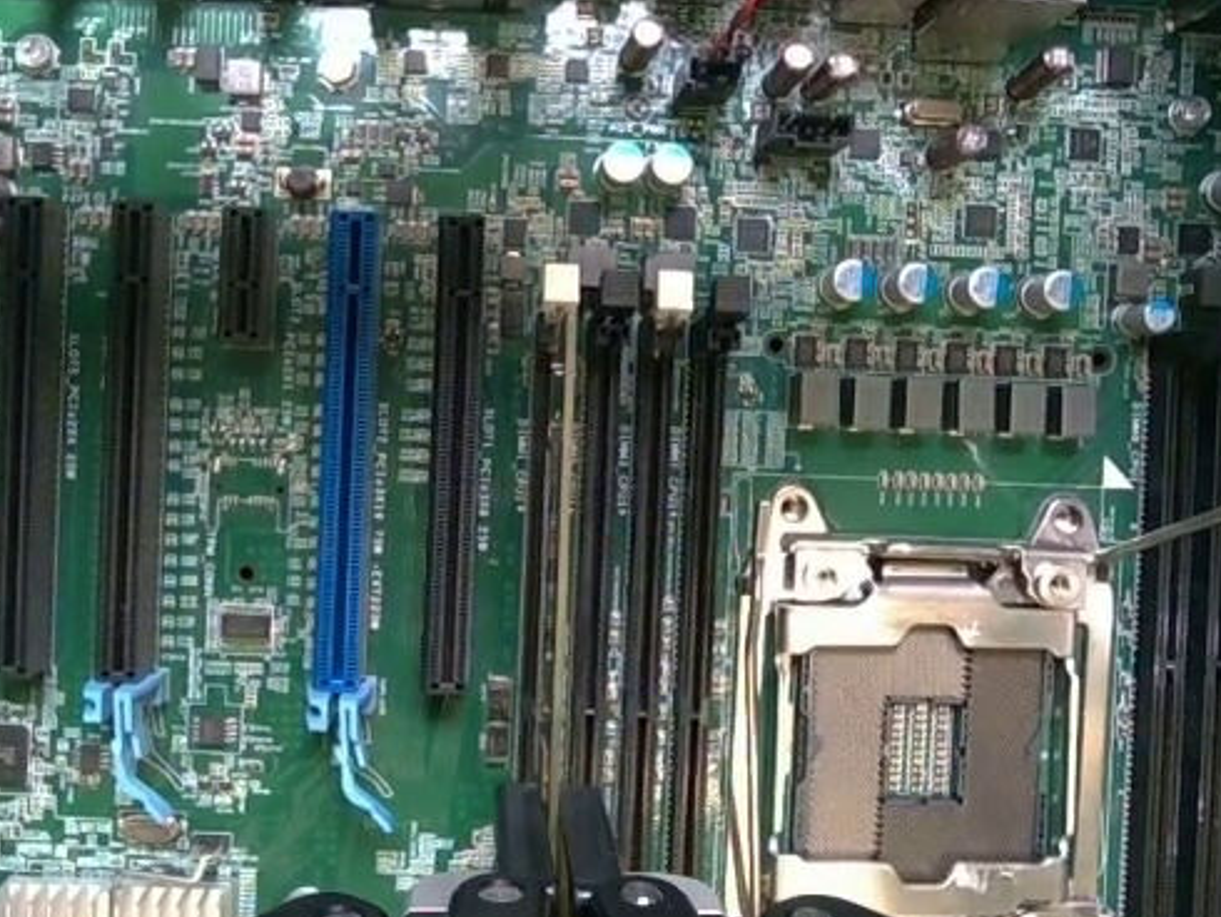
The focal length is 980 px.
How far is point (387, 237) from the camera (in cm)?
19.4
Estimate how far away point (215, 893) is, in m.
0.190
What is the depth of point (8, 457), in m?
0.187
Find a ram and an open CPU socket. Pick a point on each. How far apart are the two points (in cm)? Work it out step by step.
Ram: at (556, 586), depth ≈ 19.3 cm
Open CPU socket: at (928, 748), depth ≈ 19.5 cm
Difference across the image ≈ 8.2 cm
Depth difference = 19.5 - 19.3 = 0.2 cm
Straight-line distance = sqrt(difference across the image^2 + depth difference^2) = sqrt(8.2^2 + 0.2^2) = 8.2 cm
